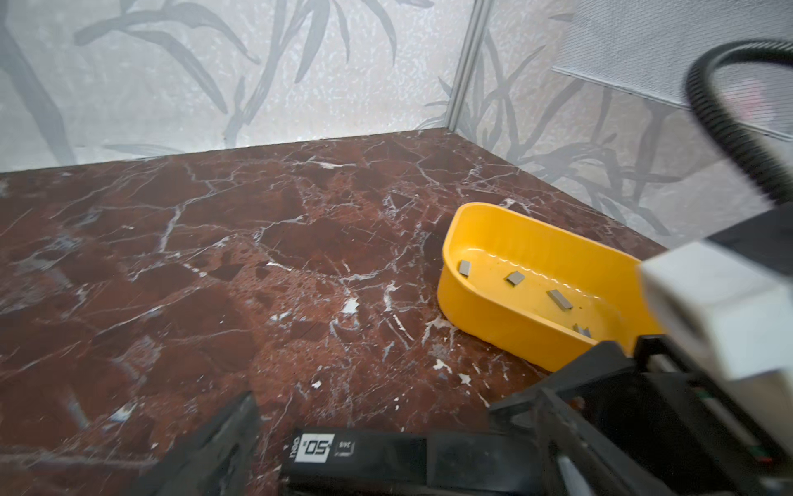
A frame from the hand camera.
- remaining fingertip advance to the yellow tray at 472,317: 13.9 centimeters
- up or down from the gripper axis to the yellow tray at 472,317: down
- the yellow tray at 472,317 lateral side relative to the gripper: right
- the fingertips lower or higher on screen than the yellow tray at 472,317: lower
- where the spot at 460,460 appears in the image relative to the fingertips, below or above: below
